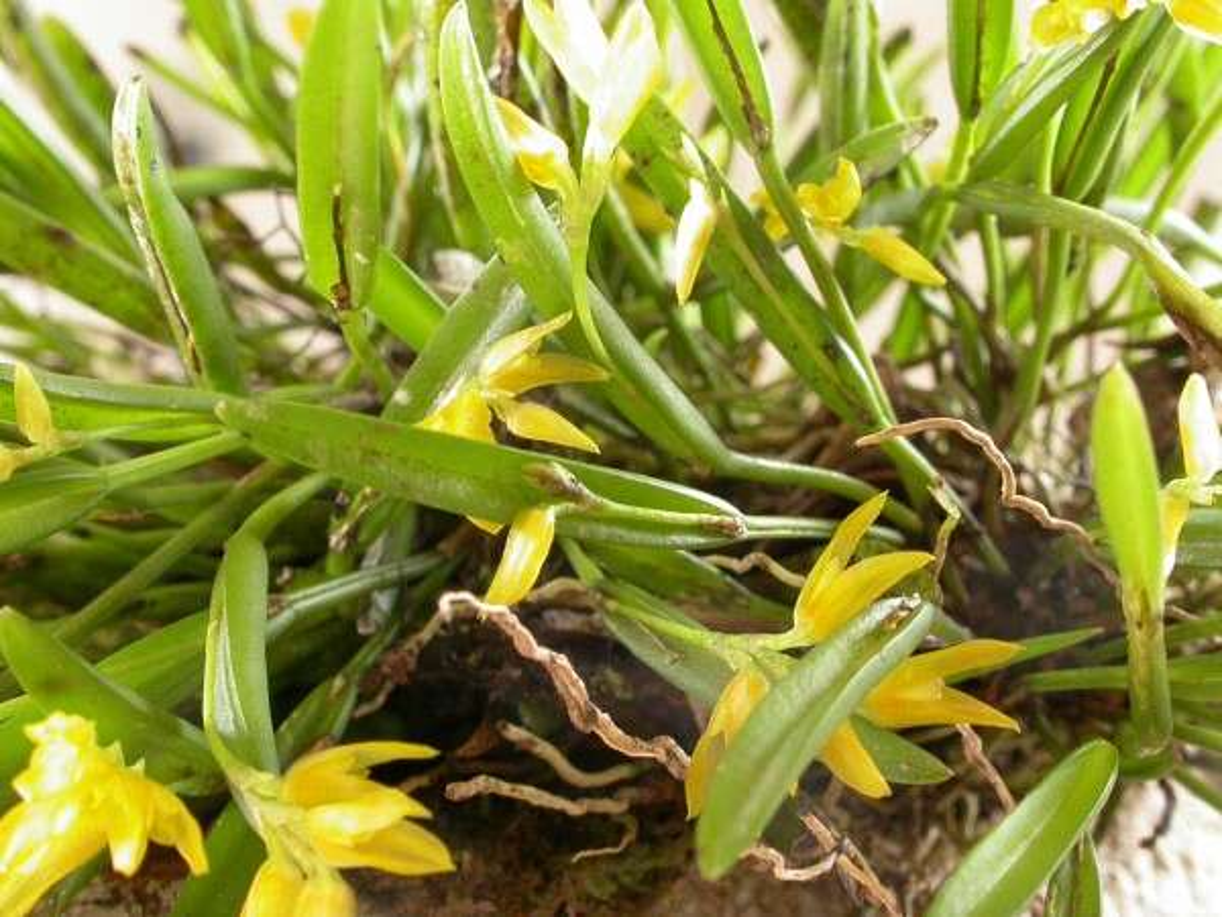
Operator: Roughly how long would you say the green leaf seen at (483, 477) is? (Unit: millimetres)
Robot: It measures roughly 50 mm.
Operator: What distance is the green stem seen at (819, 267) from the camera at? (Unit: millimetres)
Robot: Close to 214 mm.
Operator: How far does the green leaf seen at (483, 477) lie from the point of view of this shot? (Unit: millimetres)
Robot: I'd say 186 mm.
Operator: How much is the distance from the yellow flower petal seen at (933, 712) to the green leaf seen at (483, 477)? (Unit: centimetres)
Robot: I get 5 cm.
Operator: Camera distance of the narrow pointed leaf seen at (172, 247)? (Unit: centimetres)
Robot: 20 cm.
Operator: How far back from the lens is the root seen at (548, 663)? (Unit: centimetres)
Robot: Depth: 19 cm.
